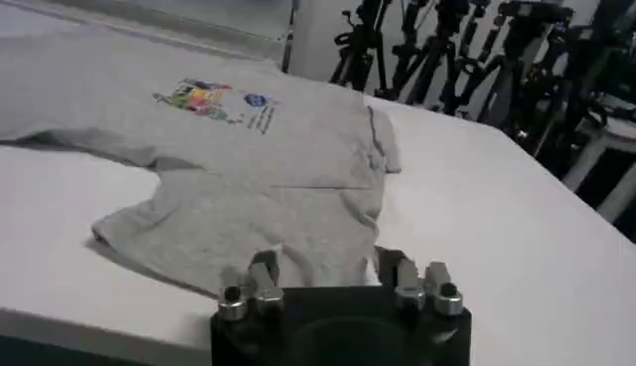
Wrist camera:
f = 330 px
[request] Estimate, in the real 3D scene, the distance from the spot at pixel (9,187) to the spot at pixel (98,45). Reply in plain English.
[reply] The real-world distance between the spot at pixel (9,187) and the spot at pixel (98,45) is approximately 389 mm.
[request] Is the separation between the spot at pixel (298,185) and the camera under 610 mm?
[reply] Yes
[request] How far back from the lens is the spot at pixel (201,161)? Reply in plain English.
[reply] The distance between the lens and the spot at pixel (201,161) is 314 mm.
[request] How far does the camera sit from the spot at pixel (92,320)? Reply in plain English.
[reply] Measured from the camera, the spot at pixel (92,320) is 177 mm away.
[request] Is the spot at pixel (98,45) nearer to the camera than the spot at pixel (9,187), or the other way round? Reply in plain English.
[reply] Of the spot at pixel (98,45) and the spot at pixel (9,187), the one nearer the lens is the spot at pixel (9,187).
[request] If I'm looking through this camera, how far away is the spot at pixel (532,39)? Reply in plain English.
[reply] The range from the camera to the spot at pixel (532,39) is 1143 mm.
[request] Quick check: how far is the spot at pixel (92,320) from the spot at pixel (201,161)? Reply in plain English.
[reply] A straight line from the spot at pixel (92,320) to the spot at pixel (201,161) would be 169 mm long.
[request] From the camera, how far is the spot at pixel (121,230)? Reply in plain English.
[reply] In this image, the depth of the spot at pixel (121,230) is roughly 223 mm.
